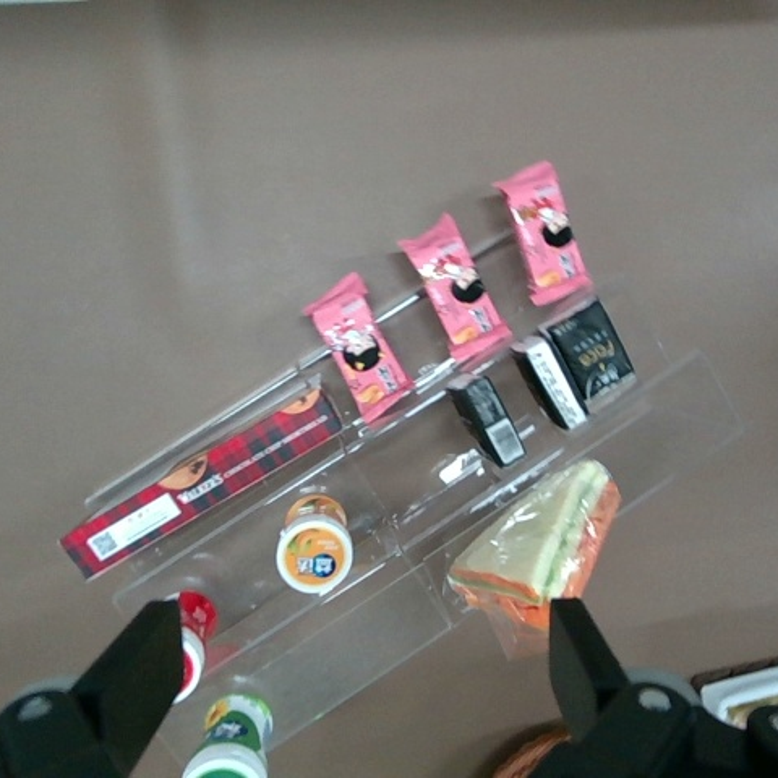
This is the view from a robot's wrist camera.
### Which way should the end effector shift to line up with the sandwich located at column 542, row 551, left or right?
right

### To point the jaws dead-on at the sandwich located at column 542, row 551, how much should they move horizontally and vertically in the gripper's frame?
0.093 m right, then 0.083 m down

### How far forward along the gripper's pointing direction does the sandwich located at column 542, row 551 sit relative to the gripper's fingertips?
0.240 m

